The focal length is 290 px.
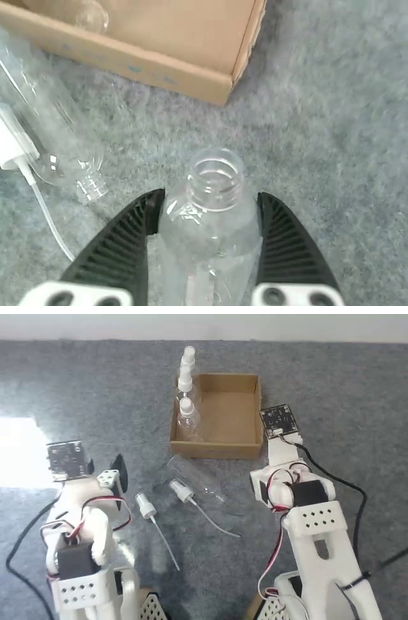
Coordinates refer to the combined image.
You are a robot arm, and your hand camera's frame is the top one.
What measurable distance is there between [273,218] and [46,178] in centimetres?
17.3

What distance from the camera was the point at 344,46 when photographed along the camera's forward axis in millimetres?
237

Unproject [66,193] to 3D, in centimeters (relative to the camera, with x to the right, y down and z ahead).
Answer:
(-10.4, 3.0, 21.1)

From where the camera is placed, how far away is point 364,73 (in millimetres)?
233

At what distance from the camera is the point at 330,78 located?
0.754ft

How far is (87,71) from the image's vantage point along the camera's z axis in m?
0.22

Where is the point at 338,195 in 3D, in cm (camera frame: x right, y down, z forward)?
(9.6, 3.1, 21.5)

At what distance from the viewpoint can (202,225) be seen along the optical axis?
0.12 metres

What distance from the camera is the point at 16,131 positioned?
196mm

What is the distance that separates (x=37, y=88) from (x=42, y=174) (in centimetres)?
6.1

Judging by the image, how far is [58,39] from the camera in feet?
0.60

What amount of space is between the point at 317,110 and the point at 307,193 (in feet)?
0.21

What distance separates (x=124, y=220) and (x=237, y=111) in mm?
138

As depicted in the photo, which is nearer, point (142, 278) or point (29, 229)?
point (142, 278)

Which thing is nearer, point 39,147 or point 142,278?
point 142,278

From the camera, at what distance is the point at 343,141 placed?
22.1 centimetres

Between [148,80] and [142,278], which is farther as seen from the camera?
[148,80]
